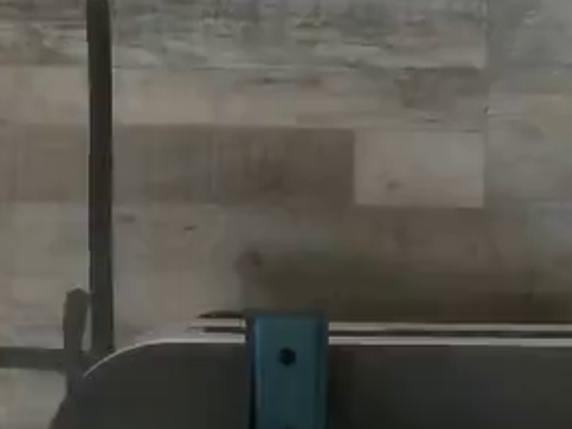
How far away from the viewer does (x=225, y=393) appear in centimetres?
66.6

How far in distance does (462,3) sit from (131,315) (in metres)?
0.373

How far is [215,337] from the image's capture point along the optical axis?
26.76 inches

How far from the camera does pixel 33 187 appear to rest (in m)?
1.016

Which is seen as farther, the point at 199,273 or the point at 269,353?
the point at 199,273

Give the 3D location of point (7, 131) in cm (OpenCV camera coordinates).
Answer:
(-22.9, -6.9, 101.7)

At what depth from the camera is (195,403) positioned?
669 mm

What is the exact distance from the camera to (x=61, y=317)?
101.8 centimetres

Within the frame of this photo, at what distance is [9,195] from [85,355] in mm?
146

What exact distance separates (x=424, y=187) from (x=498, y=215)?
0.211 feet

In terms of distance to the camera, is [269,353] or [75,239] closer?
[269,353]

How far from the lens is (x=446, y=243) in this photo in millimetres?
978

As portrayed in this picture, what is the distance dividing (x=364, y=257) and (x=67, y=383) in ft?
0.871

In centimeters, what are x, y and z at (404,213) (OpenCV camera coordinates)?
(9.6, -0.1, 98.1)

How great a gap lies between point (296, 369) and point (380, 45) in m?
0.413

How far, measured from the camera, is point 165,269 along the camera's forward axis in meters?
1.007

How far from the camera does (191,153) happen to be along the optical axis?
3.280 ft

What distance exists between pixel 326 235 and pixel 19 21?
30.8 centimetres

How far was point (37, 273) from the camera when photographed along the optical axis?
3.343 feet

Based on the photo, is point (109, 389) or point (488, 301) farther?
point (488, 301)

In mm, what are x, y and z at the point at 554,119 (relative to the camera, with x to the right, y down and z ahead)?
(217, -77, 963)
